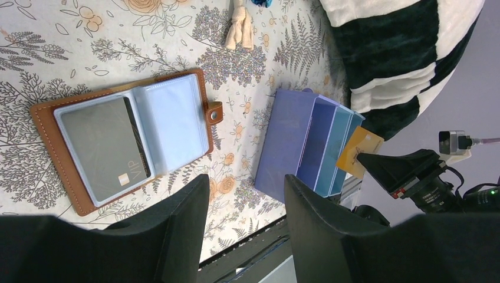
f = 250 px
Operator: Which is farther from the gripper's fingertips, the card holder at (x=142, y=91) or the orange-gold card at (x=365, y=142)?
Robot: the orange-gold card
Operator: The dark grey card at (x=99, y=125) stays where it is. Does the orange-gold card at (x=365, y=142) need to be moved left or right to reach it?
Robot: left
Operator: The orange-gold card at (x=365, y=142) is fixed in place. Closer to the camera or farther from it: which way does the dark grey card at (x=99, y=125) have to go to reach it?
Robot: farther
